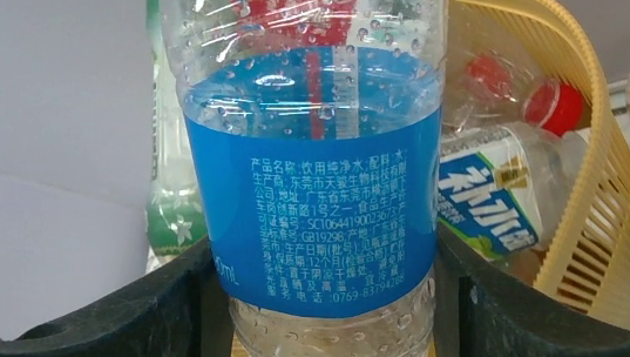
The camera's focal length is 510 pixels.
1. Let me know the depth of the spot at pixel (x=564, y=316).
3.0 in
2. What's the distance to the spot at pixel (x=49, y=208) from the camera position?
35.2 in
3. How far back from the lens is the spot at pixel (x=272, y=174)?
3.7 in
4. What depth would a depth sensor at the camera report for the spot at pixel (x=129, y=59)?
19.5 in
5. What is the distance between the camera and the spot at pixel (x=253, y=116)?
3.7 in
